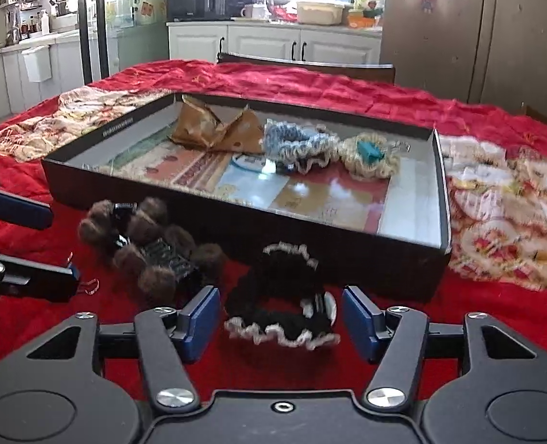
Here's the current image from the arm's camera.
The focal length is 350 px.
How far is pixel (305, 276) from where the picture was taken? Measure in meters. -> roughly 0.193 m
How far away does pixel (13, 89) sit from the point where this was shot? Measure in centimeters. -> roughly 266.4 cm
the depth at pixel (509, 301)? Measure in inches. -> roughly 7.5 in
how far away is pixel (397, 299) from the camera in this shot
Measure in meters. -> roughly 0.199 m
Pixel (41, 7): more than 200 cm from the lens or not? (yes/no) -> yes
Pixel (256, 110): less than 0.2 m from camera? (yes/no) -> no
